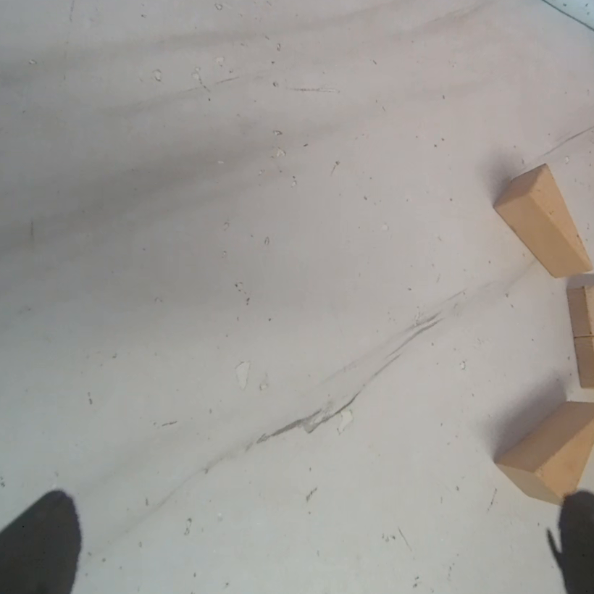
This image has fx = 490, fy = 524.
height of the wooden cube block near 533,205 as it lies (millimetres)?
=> 30 millimetres
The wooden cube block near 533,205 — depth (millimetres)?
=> 285 millimetres
